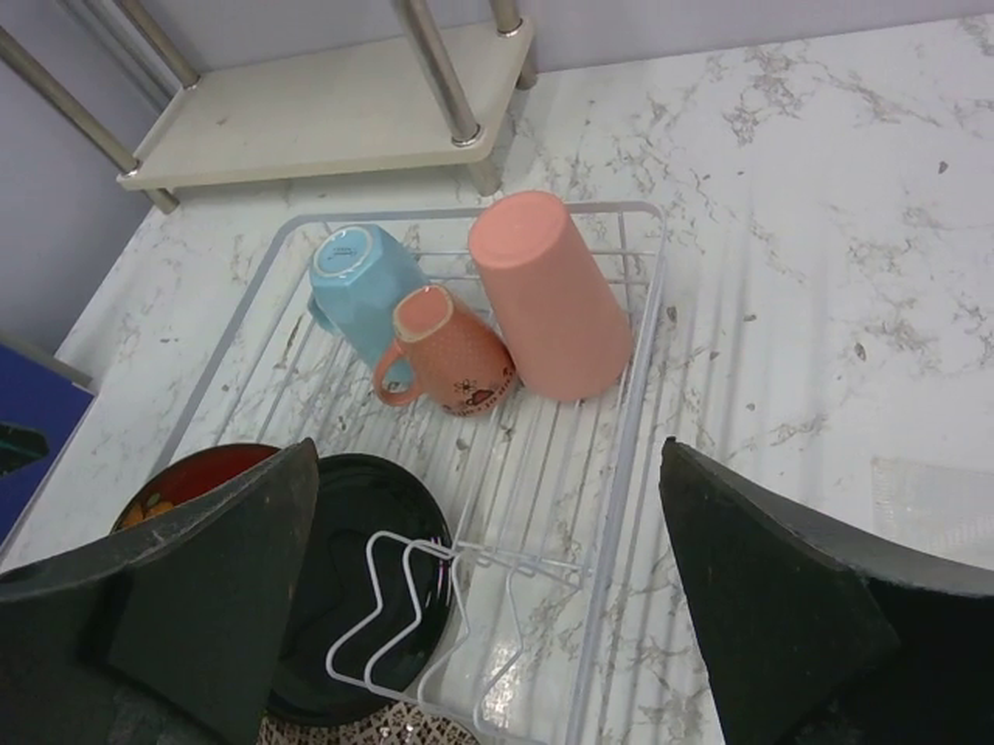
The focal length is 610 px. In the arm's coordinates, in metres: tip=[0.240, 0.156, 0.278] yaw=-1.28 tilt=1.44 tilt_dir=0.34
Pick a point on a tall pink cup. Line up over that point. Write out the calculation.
Tall pink cup: pixel (547, 295)
Spot straight below the gripper: (639, 633)
Gap right in the picture ≈ -0.013 m
Gap up in the picture ≈ 0.163 m
Picture right, in the arm's axes = (cos(yaw), sin(yaw)) = (cos(-1.28), sin(-1.28)) = (0.287, -0.958)
Picture up, in the arm's axes = (-sin(yaw), cos(yaw)) = (0.958, 0.287)
Move = gap right * picture right + gap up * picture up = -0.013 * (0.287, -0.958) + 0.163 * (0.958, 0.287) = (0.152, 0.059) m
New position = tip + move = (0.240, 0.156) + (0.152, 0.059) = (0.392, 0.215) m
Length of the move = sqrt(0.152^2 + 0.059^2) = 0.163 m
Lined up to begin with (within 0.02 m)? 0.163 >= 0.02, so no
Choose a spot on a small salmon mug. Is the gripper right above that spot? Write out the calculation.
Small salmon mug: pixel (451, 354)
Spot straight below the gripper: (639, 633)
Gap right in the picture ≈ -0.086 m
Gap up in the picture ≈ 0.158 m
Picture right, in the arm's axes = (cos(yaw), sin(yaw)) = (cos(-1.28), sin(-1.28)) = (0.287, -0.958)
Picture up, in the arm's axes = (-sin(yaw), cos(yaw)) = (0.958, 0.287)
Move = gap right * picture right + gap up * picture up = -0.086 * (0.287, -0.958) + 0.158 * (0.958, 0.287) = (0.127, 0.128) m
New position = tip + move = (0.240, 0.156) + (0.127, 0.128) = (0.367, 0.284) m
Length of the move = sqrt(0.127^2 + 0.128^2) = 0.180 m
Lined up (within 0.02 m)? 0.180 >= 0.02, so no
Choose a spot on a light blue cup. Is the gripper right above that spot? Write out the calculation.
Light blue cup: pixel (361, 287)
Spot straight below the gripper: (639, 633)
Gap right in the picture ≈ -0.141 m
Gap up in the picture ≈ 0.207 m
Picture right, in the arm's axes = (cos(yaw), sin(yaw)) = (cos(-1.28), sin(-1.28)) = (0.287, -0.958)
Picture up, in the arm's axes = (-sin(yaw), cos(yaw)) = (0.958, 0.287)
Move = gap right * picture right + gap up * picture up = -0.141 * (0.287, -0.958) + 0.207 * (0.958, 0.287) = (0.158, 0.194) m
New position = tip + move = (0.240, 0.156) + (0.158, 0.194) = (0.398, 0.350) m
Length of the move = sqrt(0.158^2 + 0.194^2) = 0.250 m
Lined up (within 0.02 m)? 0.250 >= 0.02, so no
